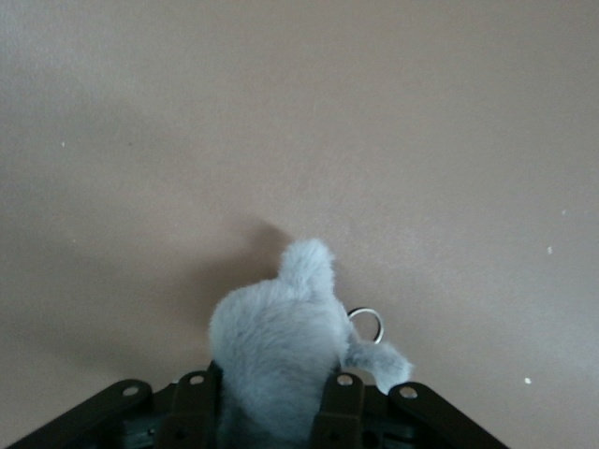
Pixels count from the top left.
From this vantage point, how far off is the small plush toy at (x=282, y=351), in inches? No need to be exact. About 5 inches from the camera.
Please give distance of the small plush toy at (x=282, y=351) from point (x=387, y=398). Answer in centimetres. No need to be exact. Around 4 centimetres.
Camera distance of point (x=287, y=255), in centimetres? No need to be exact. The depth is 15 centimetres.
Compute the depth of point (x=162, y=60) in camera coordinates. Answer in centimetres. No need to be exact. 15 centimetres, roughly.
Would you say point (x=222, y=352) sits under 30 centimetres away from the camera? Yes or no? yes
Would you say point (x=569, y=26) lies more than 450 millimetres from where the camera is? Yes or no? no
